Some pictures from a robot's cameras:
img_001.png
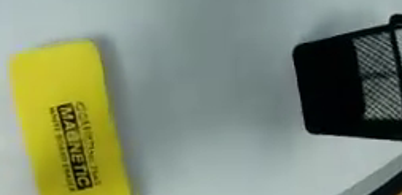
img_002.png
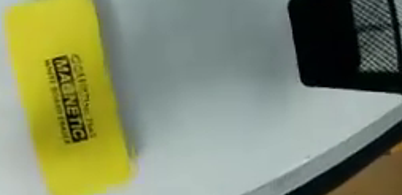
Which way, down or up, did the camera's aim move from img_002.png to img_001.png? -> up
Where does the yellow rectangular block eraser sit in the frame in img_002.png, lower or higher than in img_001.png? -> higher
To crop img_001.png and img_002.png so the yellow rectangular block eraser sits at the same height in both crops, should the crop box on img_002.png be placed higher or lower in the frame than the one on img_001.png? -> higher
